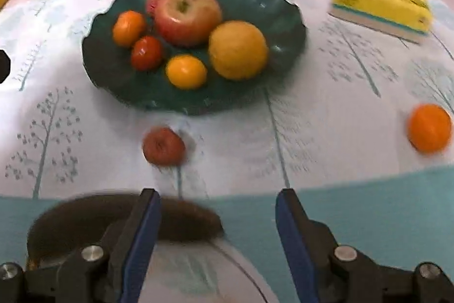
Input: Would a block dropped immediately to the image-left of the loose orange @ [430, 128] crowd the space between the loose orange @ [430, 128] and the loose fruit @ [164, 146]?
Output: yes
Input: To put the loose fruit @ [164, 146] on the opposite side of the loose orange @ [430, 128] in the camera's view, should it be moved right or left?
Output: right
